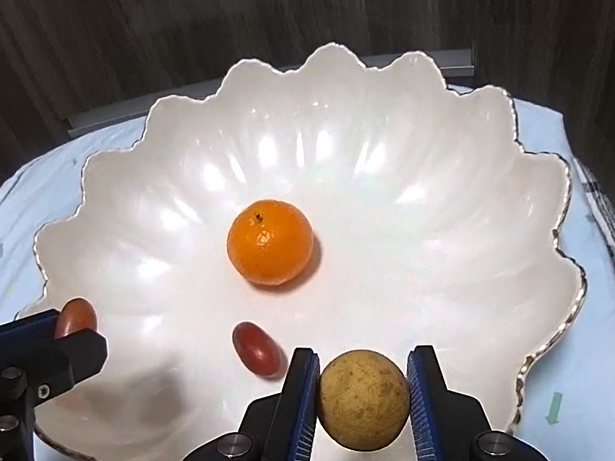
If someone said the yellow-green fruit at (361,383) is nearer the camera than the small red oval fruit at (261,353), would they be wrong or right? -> right
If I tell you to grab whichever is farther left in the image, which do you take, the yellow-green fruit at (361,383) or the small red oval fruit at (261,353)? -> the small red oval fruit
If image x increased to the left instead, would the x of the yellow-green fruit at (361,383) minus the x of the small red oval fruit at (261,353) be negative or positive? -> negative
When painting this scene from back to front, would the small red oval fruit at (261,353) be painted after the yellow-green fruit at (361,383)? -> no
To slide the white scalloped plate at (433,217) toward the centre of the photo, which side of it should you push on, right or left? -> right
